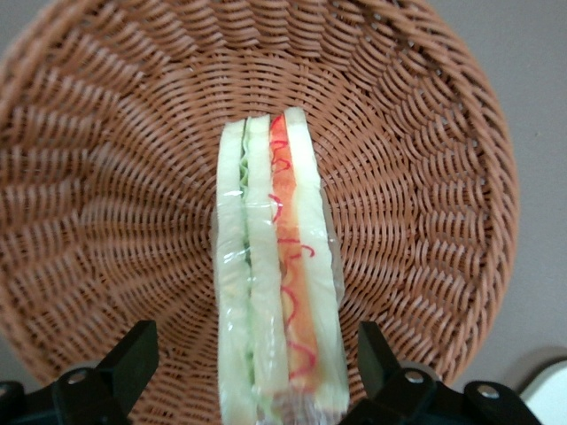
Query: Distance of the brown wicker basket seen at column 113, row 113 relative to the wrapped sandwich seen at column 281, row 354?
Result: 7.0 in
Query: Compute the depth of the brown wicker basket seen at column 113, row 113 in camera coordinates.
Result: 8.3 in
